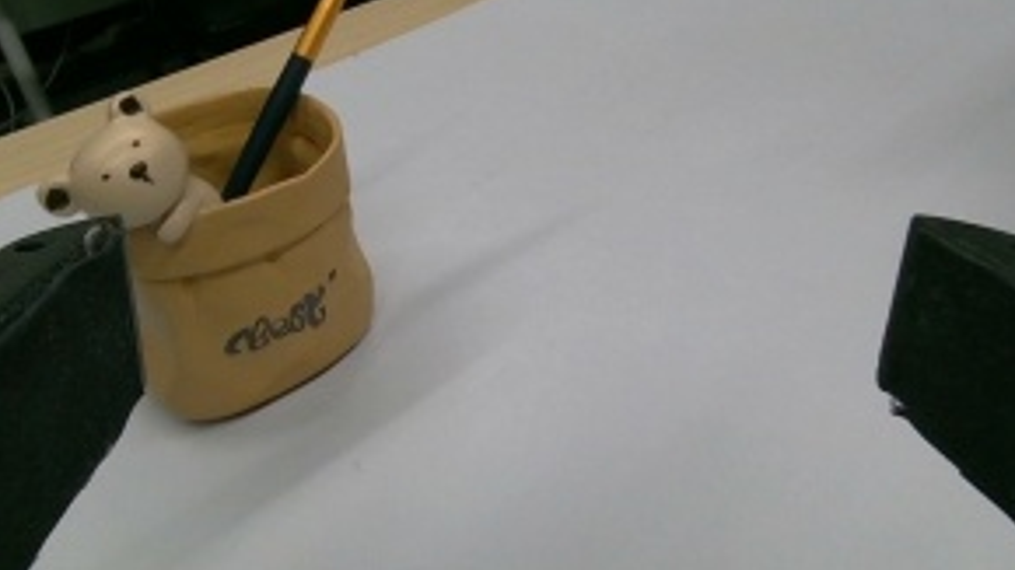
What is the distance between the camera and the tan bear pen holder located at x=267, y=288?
Roughly 22 cm

